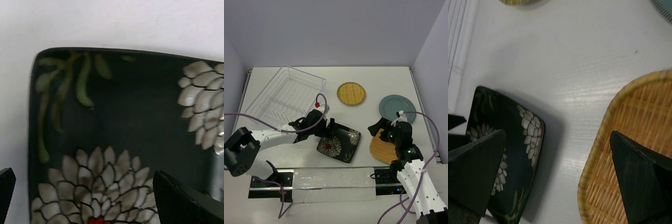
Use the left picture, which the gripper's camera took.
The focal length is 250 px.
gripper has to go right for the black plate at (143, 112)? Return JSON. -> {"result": true}
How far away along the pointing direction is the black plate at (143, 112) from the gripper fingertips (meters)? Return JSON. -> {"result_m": 0.060}
